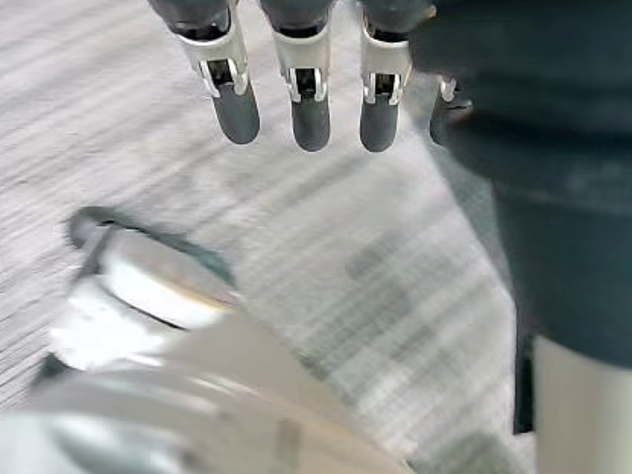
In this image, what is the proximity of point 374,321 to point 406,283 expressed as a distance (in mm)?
67

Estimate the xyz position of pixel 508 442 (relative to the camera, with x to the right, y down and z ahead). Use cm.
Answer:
(27.2, 29.1, 64.1)

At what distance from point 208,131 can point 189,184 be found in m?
0.071

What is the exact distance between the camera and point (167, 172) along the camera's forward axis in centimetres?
56.5

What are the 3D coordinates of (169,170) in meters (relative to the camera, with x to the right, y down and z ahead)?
(-0.174, -0.079, 0.566)

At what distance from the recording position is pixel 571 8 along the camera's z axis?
43 millimetres

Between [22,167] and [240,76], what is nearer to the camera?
[240,76]

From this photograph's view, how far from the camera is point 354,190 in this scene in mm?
613

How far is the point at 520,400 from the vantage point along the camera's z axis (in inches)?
2.82

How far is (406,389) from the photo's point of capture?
61.2 centimetres

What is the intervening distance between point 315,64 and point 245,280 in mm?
438

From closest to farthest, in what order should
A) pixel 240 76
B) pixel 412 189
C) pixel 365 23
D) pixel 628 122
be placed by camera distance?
pixel 628 122, pixel 365 23, pixel 240 76, pixel 412 189

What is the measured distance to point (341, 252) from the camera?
0.604 meters

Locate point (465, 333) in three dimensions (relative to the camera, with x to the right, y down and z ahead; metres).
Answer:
(0.211, 0.136, 0.635)

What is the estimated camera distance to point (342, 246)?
1.985 feet

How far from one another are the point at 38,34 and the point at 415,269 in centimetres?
53.5

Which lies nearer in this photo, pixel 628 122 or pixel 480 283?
pixel 628 122

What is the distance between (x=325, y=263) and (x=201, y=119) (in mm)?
238

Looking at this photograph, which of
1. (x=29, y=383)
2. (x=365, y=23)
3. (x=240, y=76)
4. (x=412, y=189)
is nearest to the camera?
(x=365, y=23)

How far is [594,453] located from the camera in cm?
5.7

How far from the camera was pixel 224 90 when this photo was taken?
0.552ft

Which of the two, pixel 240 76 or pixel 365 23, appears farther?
pixel 240 76

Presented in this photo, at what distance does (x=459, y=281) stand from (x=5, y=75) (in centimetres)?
60.7
